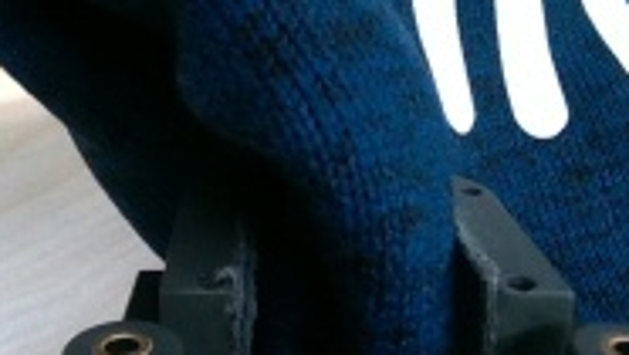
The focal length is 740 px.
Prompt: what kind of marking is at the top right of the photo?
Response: white rounded stripes

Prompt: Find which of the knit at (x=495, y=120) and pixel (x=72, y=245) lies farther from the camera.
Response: pixel (x=72, y=245)

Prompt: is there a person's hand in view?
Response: no, there's no hand in view.

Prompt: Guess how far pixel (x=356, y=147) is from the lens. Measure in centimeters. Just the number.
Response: 7.7

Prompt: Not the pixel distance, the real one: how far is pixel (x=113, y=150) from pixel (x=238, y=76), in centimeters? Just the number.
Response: 3.7

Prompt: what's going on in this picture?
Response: a gripper's two dark jaws are positioned around a fold of blue knit-looking fabric, with a pale surface at the left.

